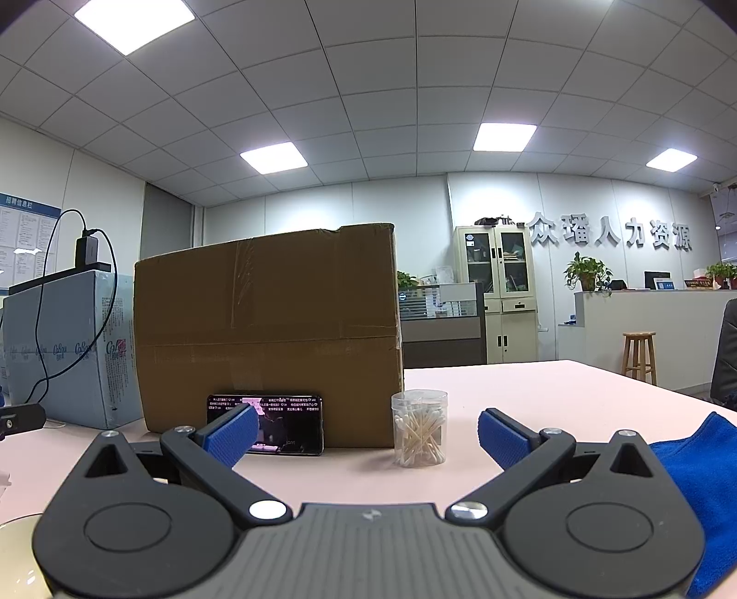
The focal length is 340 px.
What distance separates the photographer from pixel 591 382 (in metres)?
0.660

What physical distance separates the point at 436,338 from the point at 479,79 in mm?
2097

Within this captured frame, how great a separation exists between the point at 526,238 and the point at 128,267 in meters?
4.525

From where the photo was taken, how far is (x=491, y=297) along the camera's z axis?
3.572 m

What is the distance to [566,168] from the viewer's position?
3646 mm

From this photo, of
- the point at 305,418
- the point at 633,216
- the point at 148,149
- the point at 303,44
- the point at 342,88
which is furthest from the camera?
the point at 633,216

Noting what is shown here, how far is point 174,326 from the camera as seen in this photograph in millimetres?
470

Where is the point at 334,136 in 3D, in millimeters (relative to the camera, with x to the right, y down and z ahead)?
(-363, -1896, 3076)

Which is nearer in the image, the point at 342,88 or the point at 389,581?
the point at 389,581

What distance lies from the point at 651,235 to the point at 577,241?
4.488 feet

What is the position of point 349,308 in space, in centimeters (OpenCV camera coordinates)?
(-2.7, -2.2, 43.9)

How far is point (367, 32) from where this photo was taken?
1622mm

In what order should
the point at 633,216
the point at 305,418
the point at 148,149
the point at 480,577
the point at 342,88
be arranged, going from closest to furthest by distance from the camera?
1. the point at 480,577
2. the point at 305,418
3. the point at 342,88
4. the point at 148,149
5. the point at 633,216

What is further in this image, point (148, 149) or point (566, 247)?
point (566, 247)

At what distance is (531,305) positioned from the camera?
350.2cm

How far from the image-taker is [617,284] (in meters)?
2.895

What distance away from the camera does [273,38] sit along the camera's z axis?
1579 millimetres

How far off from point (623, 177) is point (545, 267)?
199.0 centimetres

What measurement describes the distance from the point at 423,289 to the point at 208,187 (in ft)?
10.426

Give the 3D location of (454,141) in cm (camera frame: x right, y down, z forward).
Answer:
(88.9, -196.4, 322.1)

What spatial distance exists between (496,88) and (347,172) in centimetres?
221.6

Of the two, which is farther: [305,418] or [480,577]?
[305,418]

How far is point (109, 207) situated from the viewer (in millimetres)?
2706
